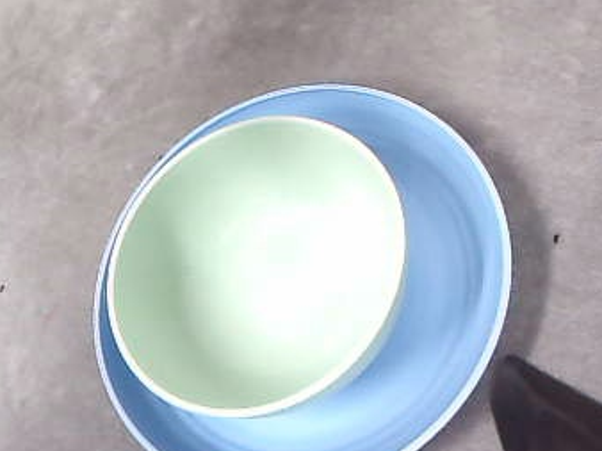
> Under 150 millimeters from my fingertips to the green bowl located at (x=255, y=280)? Yes or no?
No
> gap between jaw tips and the blue plate located at (x=330, y=442)?
~235 millimeters
